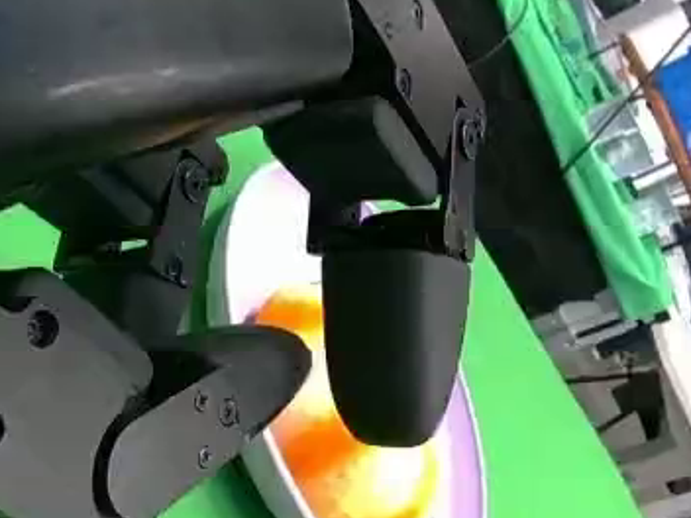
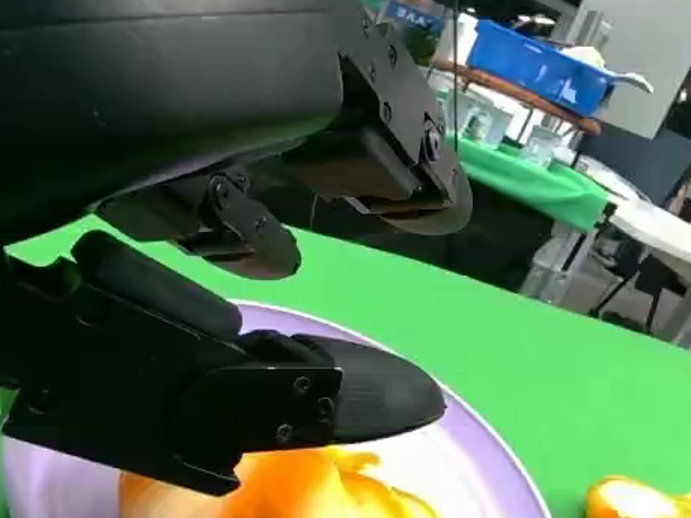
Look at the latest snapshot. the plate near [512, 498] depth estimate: 238 millimeters.
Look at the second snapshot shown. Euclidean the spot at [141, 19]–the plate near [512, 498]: 232 millimeters.
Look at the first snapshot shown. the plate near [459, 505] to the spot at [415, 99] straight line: 273 millimeters.
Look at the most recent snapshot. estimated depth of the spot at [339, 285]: 425 millimeters.
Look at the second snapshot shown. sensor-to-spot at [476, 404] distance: 333 millimeters.
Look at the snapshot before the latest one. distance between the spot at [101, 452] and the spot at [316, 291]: 193 millimeters.
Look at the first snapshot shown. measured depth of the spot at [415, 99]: 136 millimeters.
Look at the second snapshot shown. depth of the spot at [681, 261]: 1009 millimeters.
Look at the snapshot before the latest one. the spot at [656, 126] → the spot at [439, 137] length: 1030 millimeters.
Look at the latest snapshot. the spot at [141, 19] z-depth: 64 millimeters.
